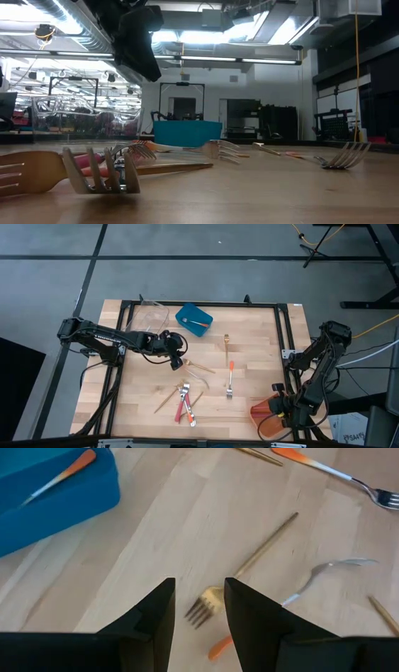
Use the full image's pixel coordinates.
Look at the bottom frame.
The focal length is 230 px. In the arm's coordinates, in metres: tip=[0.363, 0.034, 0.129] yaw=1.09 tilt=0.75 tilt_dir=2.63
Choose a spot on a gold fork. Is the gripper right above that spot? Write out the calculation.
Gold fork: pixel (205, 605)
Where the gripper would land: (184, 616)
Gap right in the image ≈ 0.022 m
Gap up in the image ≈ 0.012 m
Image right, in the arm's axes = (cos(yaw), sin(yaw)) = (cos(1.09), sin(1.09)) = (0.462, 0.887)
Image up, in the arm's axes = (-sin(yaw), cos(yaw)) = (-0.887, 0.462)
Move = gap right · image right + gap up · image up = 0.022 · (0.462, 0.887) + 0.012 · (-0.887, 0.462) = (0.000, 0.025) m
Target = tip + move = (0.363, 0.034) + (0.000, 0.025) = (0.363, 0.059) m
Length of the move = √(0.000² + 0.025²) = 0.025 m
Lined up (within 0.02 m)? 0.025 ≥ 0.02, so no
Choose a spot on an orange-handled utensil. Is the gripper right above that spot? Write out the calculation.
Orange-handled utensil: pixel (59, 477)
Where the gripper would land: (184, 616)
Gap right in the image ≈ -0.156 m
Gap up in the image ≈ 0.167 m
Image right, in the arm's axes = (cos(yaw), sin(yaw)) = (cos(1.09), sin(1.09)) = (0.462, 0.887)
Image up, in the arm's axes = (-sin(yaw), cos(yaw)) = (-0.887, 0.462)
Move = gap right · image right + gap up · image up = -0.156 · (0.462, 0.887) + 0.167 · (-0.887, 0.462) = (-0.220, -0.061) m
Target = tip + move = (0.363, 0.034) + (-0.220, -0.061) = (0.143, -0.027) m
Length of the move = √((-0.220)² + (-0.061)²) = 0.228 m
Lined up (within 0.02 m)? 0.228 ≥ 0.02, so no
